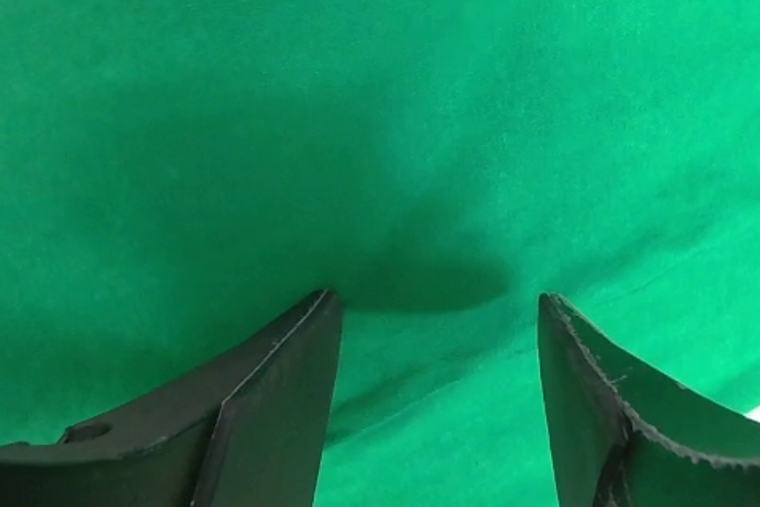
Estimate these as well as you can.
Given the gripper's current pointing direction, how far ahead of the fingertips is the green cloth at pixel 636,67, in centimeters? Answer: Looks like 5.0 centimeters.
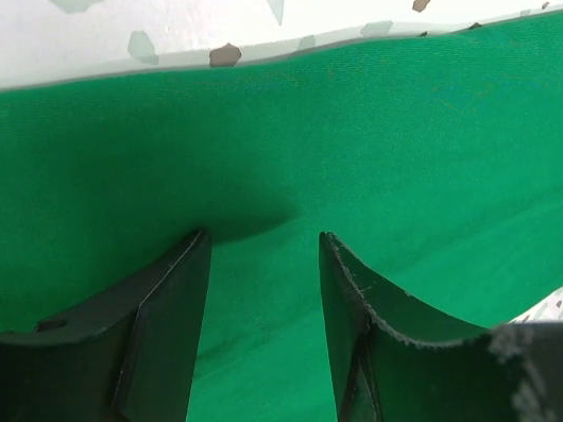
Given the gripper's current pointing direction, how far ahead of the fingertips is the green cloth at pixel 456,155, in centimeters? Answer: Looks like 5.3 centimeters.
